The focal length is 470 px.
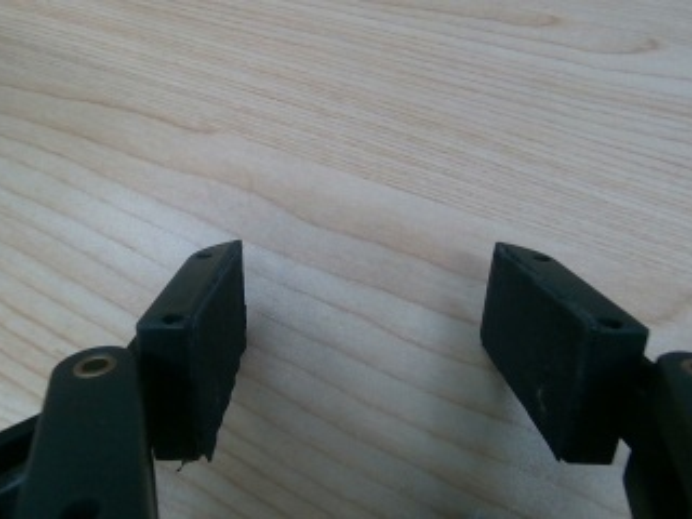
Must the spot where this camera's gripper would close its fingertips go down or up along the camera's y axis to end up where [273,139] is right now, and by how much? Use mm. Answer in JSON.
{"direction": "up", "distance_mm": 42}

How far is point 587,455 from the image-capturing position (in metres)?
0.072

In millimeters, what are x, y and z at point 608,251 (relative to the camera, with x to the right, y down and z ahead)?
(68, -2, 125)

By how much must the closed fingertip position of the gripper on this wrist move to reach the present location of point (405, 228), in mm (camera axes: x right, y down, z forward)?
(13, -15, 14)

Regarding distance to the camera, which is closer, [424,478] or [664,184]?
[424,478]

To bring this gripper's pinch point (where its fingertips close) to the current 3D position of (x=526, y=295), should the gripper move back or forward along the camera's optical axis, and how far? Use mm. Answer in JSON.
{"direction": "back", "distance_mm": 31}

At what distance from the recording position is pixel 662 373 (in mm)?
64

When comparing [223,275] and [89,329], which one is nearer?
[223,275]

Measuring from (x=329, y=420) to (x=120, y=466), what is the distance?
6.1cm

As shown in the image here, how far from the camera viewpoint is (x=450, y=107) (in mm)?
149

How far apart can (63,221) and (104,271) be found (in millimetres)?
21

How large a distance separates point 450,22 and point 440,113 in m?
0.046

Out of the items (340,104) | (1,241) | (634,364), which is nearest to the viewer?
(634,364)

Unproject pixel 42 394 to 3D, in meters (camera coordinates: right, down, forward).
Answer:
(-0.069, 0.031, 0.102)

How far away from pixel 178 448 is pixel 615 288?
0.353 ft

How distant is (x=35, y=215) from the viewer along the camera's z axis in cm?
12.4

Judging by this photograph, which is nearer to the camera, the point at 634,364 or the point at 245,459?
the point at 634,364

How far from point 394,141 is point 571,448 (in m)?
0.096

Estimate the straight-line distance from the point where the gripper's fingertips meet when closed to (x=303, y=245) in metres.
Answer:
0.020

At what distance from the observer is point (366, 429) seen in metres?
0.101

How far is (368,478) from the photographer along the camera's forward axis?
0.317 ft

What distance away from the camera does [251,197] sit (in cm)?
12.9

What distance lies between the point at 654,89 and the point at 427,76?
7.2cm

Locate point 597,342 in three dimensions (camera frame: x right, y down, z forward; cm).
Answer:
(3.4, 1.1, 6.6)

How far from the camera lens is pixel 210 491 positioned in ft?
0.309

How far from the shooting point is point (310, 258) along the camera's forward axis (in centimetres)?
12.1

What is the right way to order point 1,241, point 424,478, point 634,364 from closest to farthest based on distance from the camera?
point 634,364 → point 424,478 → point 1,241
